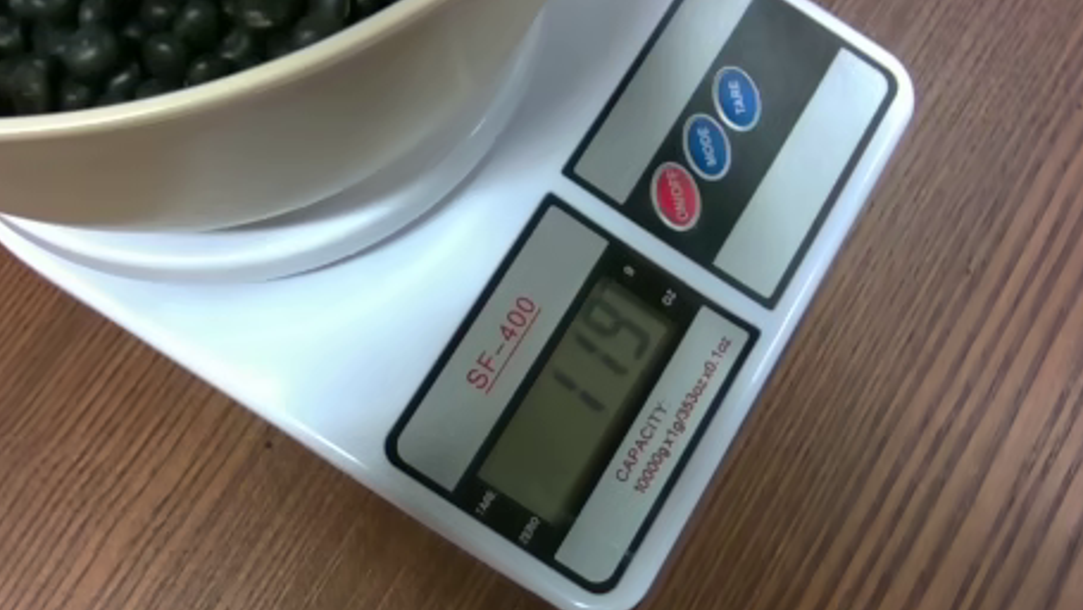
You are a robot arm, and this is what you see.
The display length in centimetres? Estimated 5.0 cm.
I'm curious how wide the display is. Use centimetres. Looks like 2.0 cm.
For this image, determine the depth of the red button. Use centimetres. It's roughly 17.2 cm from the lens.
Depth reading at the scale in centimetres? 16.3 cm, roughly.
